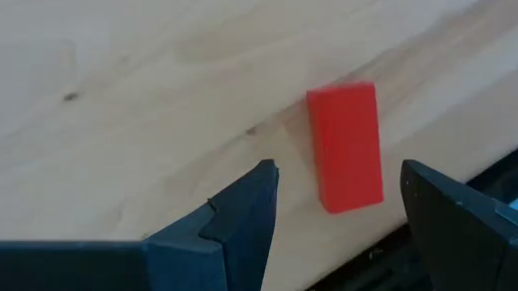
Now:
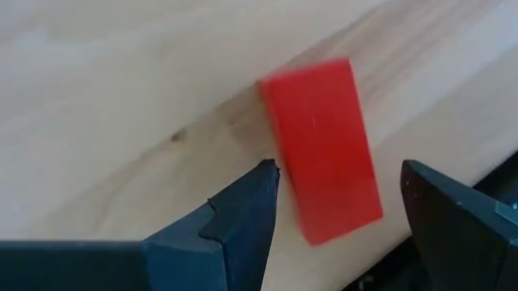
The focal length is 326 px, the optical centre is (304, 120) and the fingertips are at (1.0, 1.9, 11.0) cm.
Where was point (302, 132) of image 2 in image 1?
[336, 133]
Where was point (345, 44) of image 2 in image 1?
[373, 71]
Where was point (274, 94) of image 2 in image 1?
[317, 106]
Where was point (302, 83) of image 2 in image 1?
[340, 100]
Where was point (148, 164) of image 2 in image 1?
[229, 149]
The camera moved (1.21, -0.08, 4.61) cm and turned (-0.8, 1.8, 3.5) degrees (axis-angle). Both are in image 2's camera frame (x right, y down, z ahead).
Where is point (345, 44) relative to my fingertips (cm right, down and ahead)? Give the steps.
In image 1: (373, 71)
Lens distortion: small
Corrected for the turn = (373, 71) rotated by (0.8, -1.8, -3.5) degrees = (359, 63)
Disparity in y = 63 − 44 = 19 px
Pixels from centre = 63 − 120 = -57 px
Depth = (focal length × move down − pixels from centre × move ahead) / disparity = (326 × (-0.08) − (-57) × 4.61) / 19 = (-26.08 − (-262.77)) / 19 = 236.69 / 19 = 12.5 cm
Right of the camera = (x − centre x) × depth / focal length = (345 − 304) × 12.5 / 326 = 1.6 cm
Down from the camera = (y − centre y) × depth / focal length = (44 − 120) × 12.5 / 326 = -2.9 cm
Offset = (right, down, depth) − fingertips = (1.6, -2.9, 12.5) − (1.0, 1.9, 11.0) = (0.6, -4.8, 1.5) cm
Between the fingers? no
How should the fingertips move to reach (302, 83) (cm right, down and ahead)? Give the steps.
In image 1: (340, 100)
Lens distortion: small
Corrected for the turn = (340, 100) rotated by (0.8, -1.8, -3.5) degrees = (328, 94)
Disparity in x = 328 − 302 = 26 px
Pixels from centre = 328 − 304 = 24 px
Depth = (focal length × move right − pixels from centre × move ahead) / disparity = (326 × 1.21 − 24 × 4.61) / 26 = (394.46 − 110.64) / 26 = 283.82 / 26 = 10.9 cm
Right of the camera = (x − centre x) × depth / focal length = (302 − 304) × 10.9 / 326 = -0.1 cm
Down from the camera = (y − centre y) × depth / focal length = (83 − 120) × 10.9 / 326 = -1.2 cm
Offset = (right, down, depth) − fingertips = (-0.1, -1.2, 10.9) − (1.0, 1.9, 11.0) = (-1.1, -3.1, -0.1) cm
Between the fingers? no
